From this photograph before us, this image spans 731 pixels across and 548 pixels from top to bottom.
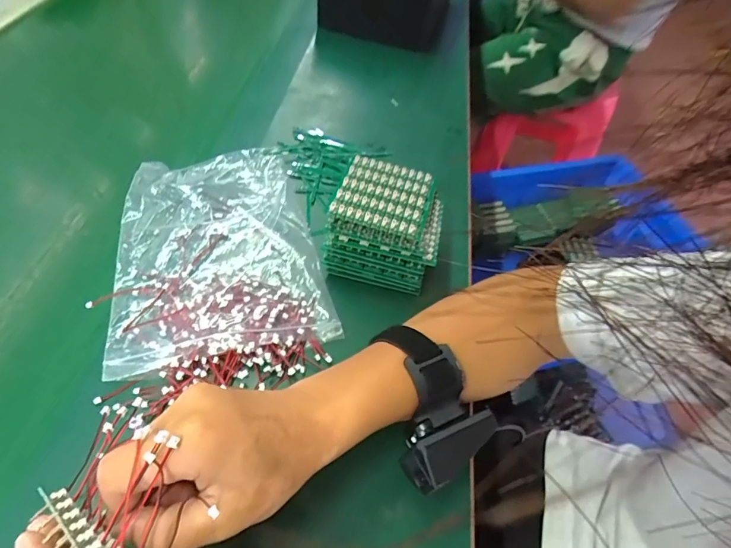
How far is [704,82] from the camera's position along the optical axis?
1389 mm

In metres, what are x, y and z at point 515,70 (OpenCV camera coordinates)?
(0.403, -0.545, 1.152)

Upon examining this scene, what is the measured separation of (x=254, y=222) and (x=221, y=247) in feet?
0.135

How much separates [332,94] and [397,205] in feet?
0.981

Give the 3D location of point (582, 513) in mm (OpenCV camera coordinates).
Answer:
(210, 231, 415)

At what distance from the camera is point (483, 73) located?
1.088m

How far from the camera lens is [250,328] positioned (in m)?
0.342

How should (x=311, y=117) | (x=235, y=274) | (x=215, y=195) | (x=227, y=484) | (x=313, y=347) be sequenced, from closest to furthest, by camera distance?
1. (x=227, y=484)
2. (x=313, y=347)
3. (x=235, y=274)
4. (x=215, y=195)
5. (x=311, y=117)

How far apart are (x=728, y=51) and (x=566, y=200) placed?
98.6 centimetres

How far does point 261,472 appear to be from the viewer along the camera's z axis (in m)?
0.214

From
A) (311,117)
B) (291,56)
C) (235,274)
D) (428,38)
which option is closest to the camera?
(235,274)

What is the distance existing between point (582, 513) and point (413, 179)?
35.7 centimetres

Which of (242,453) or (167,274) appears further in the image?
(167,274)

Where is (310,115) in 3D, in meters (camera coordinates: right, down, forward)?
(-0.071, -0.201, 0.547)

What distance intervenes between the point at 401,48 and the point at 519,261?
19.27 inches

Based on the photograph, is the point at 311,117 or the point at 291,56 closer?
the point at 311,117

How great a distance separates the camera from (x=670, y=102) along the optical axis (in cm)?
142.9

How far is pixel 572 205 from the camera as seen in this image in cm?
96.7

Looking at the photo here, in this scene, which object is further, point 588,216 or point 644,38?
point 644,38

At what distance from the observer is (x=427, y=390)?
272mm

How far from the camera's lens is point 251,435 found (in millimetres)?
216

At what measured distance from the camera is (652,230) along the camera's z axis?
3.259 feet
